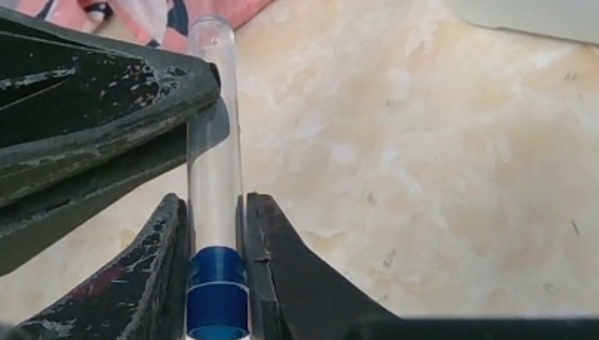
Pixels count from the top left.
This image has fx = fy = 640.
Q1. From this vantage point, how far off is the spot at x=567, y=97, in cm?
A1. 34.2 cm or so.

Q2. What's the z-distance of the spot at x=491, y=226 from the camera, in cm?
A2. Somewhere near 33.1 cm.

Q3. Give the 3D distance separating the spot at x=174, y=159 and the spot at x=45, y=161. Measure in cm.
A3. Somewhere around 3.3 cm.

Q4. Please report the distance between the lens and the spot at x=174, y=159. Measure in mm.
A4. That's 162 mm.

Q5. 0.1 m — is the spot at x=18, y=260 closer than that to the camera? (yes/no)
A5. No.

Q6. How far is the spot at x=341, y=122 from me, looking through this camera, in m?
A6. 0.406 m.

